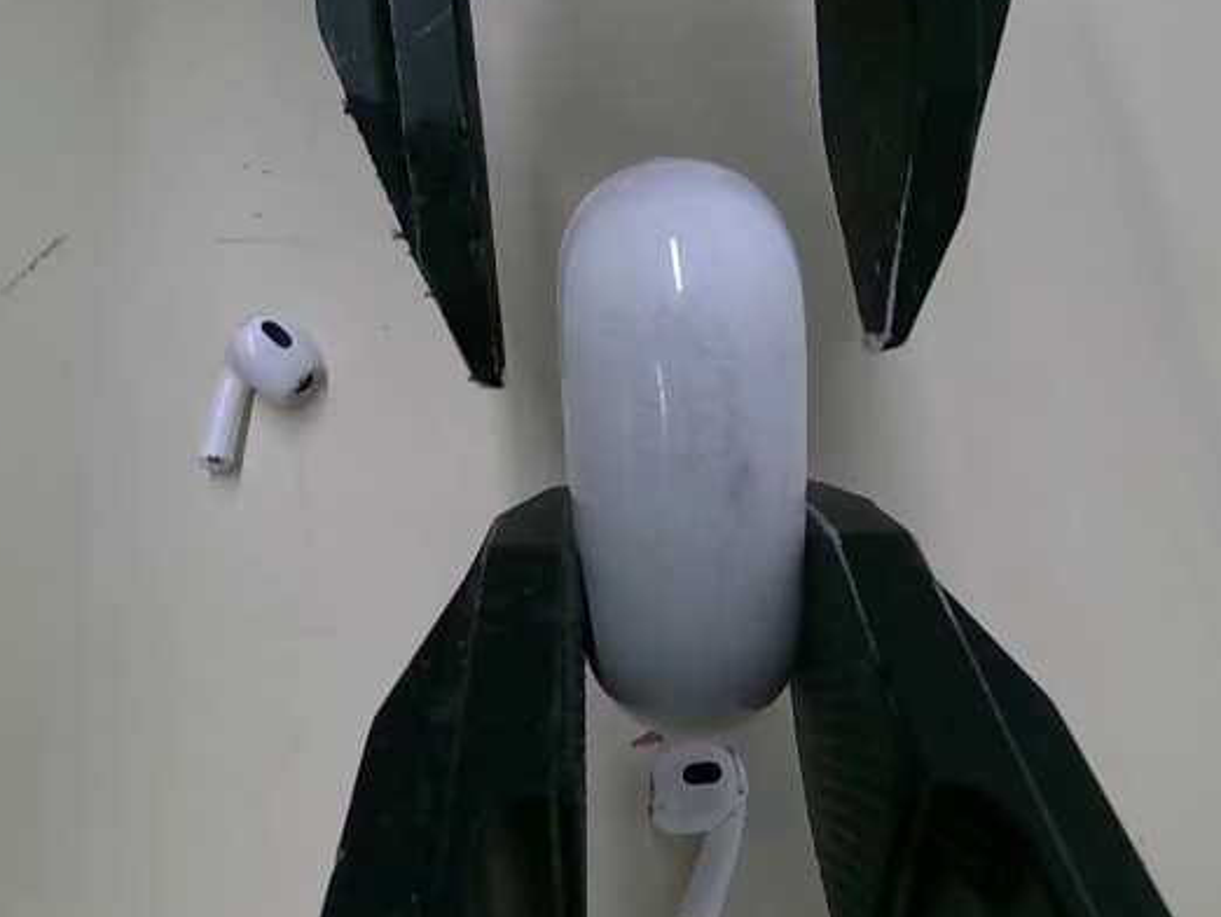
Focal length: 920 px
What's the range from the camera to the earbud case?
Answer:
The earbud case sits about 3.0 inches away.
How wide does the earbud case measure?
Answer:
Just about 0.8 inches.
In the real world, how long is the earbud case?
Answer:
Looks like 2.0 inches.
